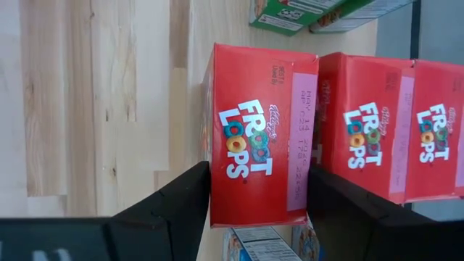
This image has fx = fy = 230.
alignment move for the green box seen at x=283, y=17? 2.8 centimetres to the right / 7.7 centimetres up
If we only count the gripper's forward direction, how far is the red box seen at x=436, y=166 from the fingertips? Approx. 0.6 centimetres
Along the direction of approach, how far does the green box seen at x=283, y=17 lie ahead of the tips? Approx. 10.8 centimetres
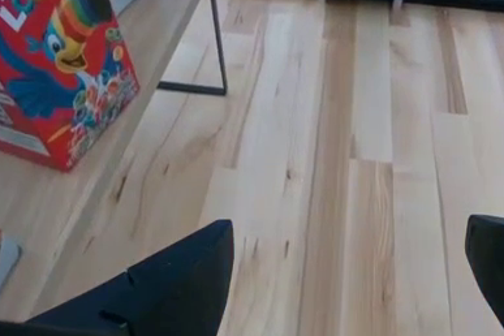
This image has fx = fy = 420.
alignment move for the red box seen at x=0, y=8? 13.1 centimetres to the left / 5.7 centimetres up
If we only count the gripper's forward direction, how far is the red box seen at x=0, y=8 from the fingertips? Approx. 7.6 centimetres
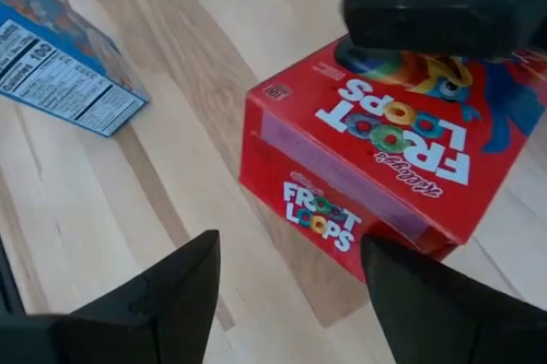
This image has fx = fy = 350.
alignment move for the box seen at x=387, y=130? 2.3 centimetres to the right / 3.7 centimetres up
